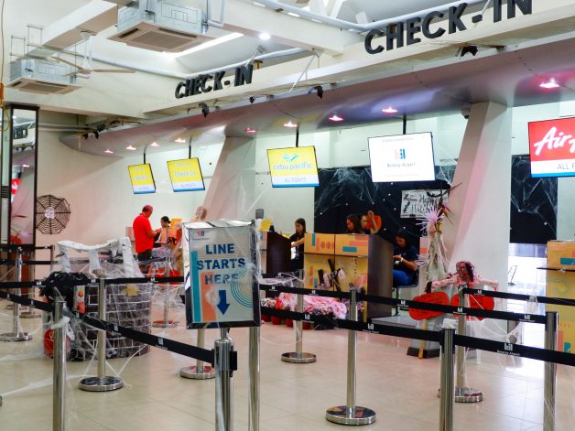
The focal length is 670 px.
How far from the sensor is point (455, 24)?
8.42 metres

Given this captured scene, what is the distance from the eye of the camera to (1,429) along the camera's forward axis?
4393 millimetres

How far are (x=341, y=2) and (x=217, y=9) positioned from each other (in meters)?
2.66

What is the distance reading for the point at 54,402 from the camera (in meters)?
3.64

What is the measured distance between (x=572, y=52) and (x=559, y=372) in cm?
299

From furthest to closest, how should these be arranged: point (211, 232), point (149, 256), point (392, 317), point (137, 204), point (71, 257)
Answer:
point (137, 204) > point (149, 256) > point (392, 317) > point (71, 257) > point (211, 232)

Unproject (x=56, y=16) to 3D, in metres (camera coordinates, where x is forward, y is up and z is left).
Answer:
(13.72, 4.06, 4.71)

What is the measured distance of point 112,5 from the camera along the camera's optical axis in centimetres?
832

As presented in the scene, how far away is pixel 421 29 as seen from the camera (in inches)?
349

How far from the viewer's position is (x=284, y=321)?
9614 mm

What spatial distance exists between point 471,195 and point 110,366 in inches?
187

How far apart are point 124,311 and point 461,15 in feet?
18.3

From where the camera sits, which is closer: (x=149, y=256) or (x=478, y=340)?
(x=478, y=340)

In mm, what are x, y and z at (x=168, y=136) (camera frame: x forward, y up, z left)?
(13482, 1580, 2386)

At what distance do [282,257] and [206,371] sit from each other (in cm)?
445

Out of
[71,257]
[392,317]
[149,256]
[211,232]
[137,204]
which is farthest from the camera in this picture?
[137,204]

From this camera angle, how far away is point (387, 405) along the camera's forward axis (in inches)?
203

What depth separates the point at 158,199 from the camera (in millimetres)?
17994

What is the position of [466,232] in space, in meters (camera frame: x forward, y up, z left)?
(8.25, -0.22, -2.22)

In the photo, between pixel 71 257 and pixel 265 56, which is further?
pixel 265 56

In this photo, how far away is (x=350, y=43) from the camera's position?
10627mm

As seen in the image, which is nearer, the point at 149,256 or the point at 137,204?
the point at 149,256

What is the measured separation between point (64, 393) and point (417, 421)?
2443 millimetres
